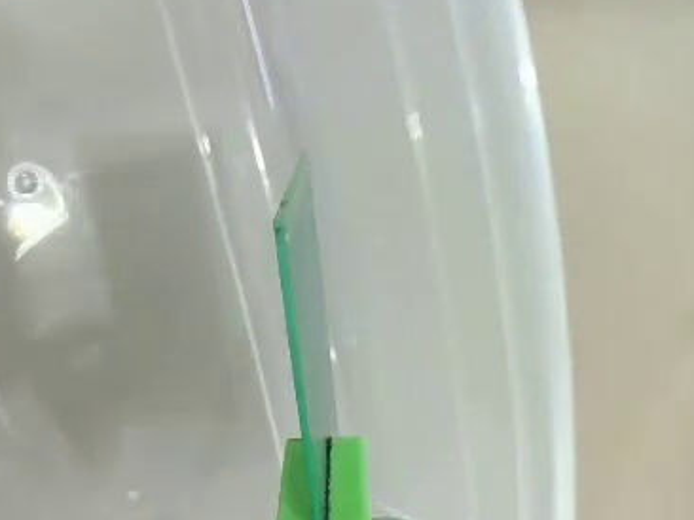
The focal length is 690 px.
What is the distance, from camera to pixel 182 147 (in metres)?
0.219

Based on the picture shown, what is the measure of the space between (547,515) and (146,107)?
177 millimetres

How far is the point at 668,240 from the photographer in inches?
14.45

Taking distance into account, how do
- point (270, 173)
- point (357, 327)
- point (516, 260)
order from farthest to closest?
point (357, 327)
point (270, 173)
point (516, 260)

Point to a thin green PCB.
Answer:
[298, 323]

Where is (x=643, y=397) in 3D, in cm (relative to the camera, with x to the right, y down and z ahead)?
(17.8, 8.0, 37.8)

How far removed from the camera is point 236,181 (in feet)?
0.755

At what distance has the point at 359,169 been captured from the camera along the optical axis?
254 millimetres

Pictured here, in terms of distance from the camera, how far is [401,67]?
181 millimetres

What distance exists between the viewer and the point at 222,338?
0.236 meters

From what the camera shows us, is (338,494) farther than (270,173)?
No

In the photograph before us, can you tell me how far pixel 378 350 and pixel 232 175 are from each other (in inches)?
3.58

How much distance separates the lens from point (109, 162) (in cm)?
20.8

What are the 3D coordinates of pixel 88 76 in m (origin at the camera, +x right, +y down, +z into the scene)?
(-0.081, -0.058, 0.200)

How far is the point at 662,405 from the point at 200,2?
0.350 metres

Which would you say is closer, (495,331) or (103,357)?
(495,331)

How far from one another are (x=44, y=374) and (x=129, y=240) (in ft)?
0.172

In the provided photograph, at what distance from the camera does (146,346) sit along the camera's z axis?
22.3 centimetres
